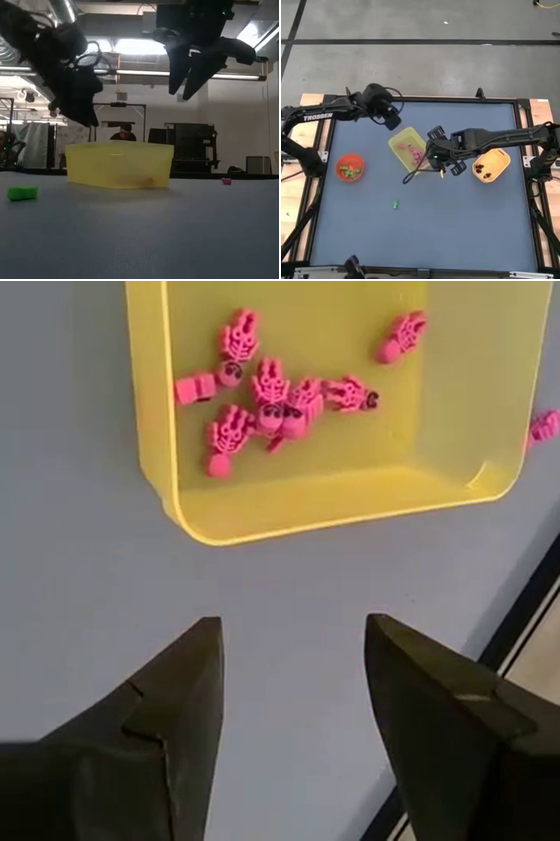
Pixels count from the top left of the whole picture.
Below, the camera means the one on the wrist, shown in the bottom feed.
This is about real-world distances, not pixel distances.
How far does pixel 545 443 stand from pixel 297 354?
22.1cm

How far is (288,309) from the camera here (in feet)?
0.792

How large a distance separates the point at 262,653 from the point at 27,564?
0.464 ft

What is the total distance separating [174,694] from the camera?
6.9cm

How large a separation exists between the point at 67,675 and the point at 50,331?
0.155 m

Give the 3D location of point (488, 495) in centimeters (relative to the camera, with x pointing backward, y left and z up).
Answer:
(-26.3, -10.4, 3.3)

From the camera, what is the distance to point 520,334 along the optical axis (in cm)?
24.9

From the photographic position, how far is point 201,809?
0.085m

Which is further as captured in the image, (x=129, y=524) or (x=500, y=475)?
(x=500, y=475)

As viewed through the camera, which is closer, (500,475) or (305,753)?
(500,475)

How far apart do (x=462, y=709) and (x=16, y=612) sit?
0.678ft

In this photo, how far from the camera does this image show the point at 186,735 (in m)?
0.070

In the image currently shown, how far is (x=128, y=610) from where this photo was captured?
247 mm

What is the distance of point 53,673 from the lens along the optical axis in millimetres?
236

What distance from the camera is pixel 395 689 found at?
89mm

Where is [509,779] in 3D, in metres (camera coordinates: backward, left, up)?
(-0.060, -0.026, -0.025)

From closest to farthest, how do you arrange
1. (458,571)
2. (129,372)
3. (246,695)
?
1. (129,372)
2. (246,695)
3. (458,571)

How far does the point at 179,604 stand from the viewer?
261mm

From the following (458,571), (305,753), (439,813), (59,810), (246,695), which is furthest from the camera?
(458,571)

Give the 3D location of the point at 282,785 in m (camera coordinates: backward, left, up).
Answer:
(-0.343, -0.001, -0.152)

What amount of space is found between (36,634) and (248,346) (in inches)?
6.44

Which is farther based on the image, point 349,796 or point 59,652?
point 349,796

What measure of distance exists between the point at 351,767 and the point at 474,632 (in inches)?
5.53
